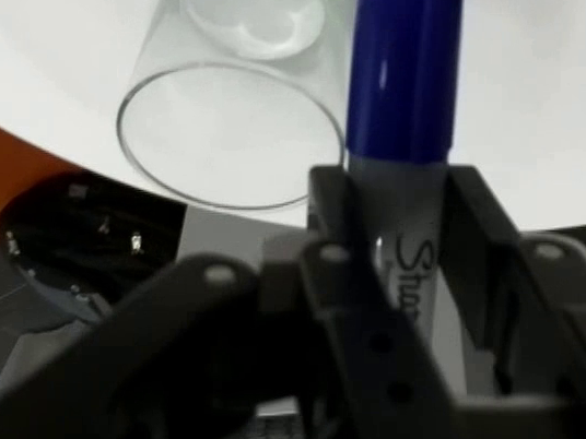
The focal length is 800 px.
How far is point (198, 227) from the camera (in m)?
1.42
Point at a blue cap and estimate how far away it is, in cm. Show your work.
Location: (401, 102)
Edge pixels: (355, 18), (461, 27)
Apparent size = sqrt((461 - 355)^2 + (27 - 18)^2) = 106 px
Physical size ≈ 1.8 cm
Depth = focal length * physical size / apparent size = 800 * 1.8 / 106 = 13.6 cm
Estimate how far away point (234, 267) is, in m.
0.12
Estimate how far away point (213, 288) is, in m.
0.12
